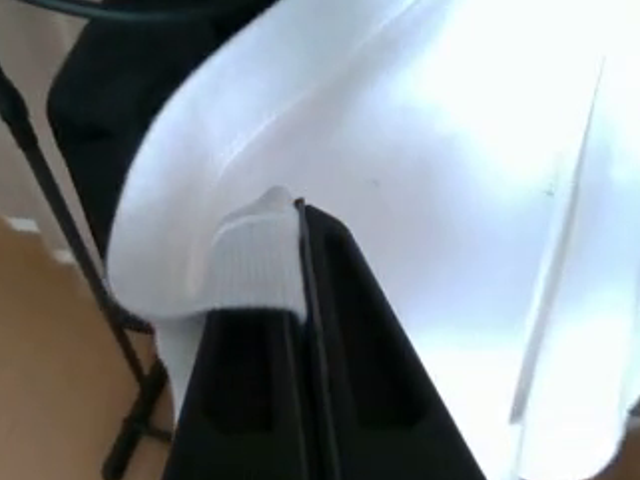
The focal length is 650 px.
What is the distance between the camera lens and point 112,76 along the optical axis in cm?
44.4

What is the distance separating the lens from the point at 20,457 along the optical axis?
1.330 metres

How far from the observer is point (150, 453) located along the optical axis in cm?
134.6

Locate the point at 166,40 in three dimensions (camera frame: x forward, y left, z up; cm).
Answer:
(44.7, 10.7, 13.9)

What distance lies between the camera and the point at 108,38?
1.454 feet

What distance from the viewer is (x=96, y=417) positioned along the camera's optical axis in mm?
1393

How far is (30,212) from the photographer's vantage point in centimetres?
156.0

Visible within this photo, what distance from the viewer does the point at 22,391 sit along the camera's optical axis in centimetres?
142.8

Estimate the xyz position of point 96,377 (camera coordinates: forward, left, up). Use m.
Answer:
(1.455, 0.518, -0.319)

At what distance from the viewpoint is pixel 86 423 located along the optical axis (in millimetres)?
1383

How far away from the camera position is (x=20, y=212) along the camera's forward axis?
5.191 feet
